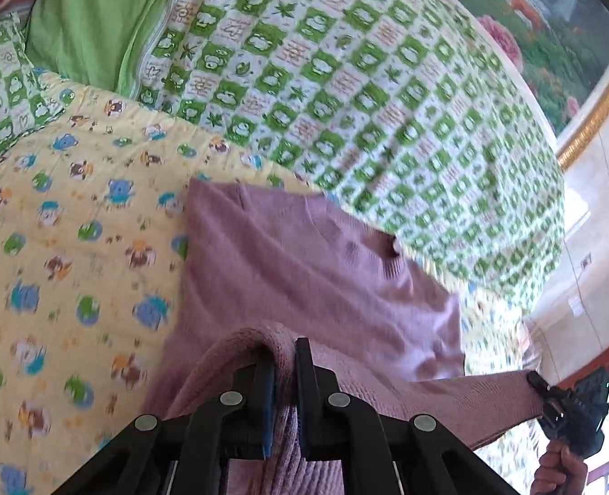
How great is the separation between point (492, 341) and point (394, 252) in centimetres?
42.2

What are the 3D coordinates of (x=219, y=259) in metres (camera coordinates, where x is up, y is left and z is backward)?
(-0.012, 0.088, -0.278)

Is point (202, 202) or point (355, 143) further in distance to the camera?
point (355, 143)

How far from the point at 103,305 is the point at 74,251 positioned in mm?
69

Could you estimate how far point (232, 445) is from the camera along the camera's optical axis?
5.9cm

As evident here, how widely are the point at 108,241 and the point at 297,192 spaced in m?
0.26

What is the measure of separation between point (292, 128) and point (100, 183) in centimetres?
28.1

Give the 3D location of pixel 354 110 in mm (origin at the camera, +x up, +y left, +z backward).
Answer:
(200, -74, -367)

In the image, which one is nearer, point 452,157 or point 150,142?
point 150,142

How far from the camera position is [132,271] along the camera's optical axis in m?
0.24

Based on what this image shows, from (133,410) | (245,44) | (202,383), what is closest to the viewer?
(202,383)

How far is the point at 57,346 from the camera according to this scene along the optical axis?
0.513 feet

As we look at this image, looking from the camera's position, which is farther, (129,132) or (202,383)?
(129,132)

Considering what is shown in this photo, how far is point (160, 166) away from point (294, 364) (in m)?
0.31

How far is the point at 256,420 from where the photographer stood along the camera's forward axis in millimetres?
67

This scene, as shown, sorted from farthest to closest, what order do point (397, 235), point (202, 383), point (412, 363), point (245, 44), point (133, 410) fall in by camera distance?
point (397, 235)
point (412, 363)
point (245, 44)
point (133, 410)
point (202, 383)

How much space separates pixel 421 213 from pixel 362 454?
51.0 centimetres

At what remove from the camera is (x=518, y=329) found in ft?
2.27

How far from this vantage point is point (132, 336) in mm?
208

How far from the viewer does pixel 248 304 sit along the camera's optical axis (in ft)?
0.88

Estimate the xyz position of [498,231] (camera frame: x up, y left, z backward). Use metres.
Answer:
(0.046, -0.444, -0.521)

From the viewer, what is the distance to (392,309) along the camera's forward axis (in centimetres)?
39.4

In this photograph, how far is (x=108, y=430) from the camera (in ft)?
0.47
